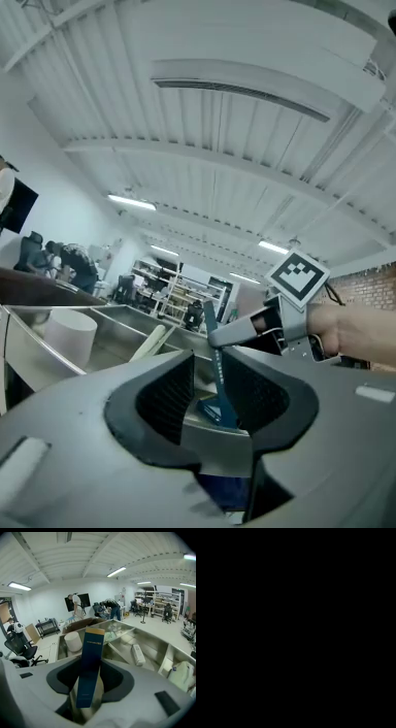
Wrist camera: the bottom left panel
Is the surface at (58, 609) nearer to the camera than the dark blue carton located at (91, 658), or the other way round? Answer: the dark blue carton located at (91, 658)
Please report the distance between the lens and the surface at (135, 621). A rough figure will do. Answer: 3.0 m
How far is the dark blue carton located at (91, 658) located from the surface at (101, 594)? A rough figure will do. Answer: 3.7 m
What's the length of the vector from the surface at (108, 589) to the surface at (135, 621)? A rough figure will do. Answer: 2.5 m
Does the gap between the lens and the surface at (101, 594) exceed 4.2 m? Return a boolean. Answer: false
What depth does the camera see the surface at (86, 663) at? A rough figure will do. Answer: 0.1 m
